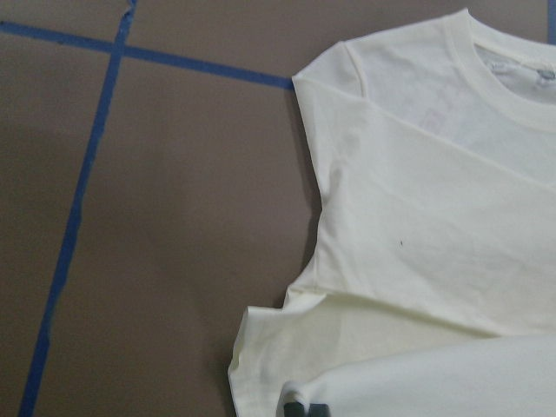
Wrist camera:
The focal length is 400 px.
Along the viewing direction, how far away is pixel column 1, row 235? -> 26.1 cm.
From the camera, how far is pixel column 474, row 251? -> 29.0 cm.
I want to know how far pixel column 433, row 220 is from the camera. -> 29.3 cm.
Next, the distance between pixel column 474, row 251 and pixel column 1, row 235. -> 32.2 cm.
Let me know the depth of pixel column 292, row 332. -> 26.7 cm.
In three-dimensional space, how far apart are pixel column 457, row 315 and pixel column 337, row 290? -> 8.7 cm.
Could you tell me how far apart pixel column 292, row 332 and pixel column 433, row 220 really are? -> 12.9 cm.
